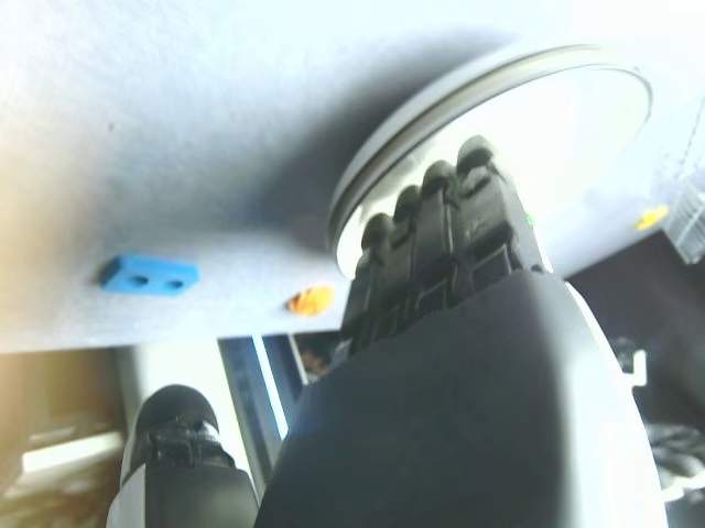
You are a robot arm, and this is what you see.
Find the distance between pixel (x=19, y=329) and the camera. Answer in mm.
194

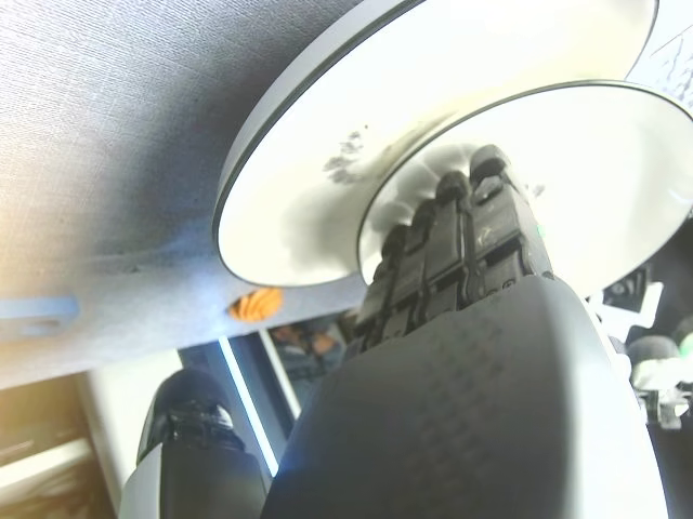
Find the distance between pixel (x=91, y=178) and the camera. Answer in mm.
109

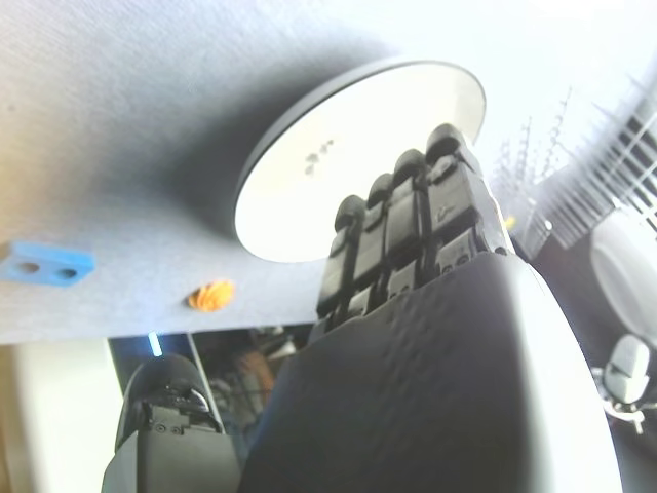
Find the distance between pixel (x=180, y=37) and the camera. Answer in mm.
129

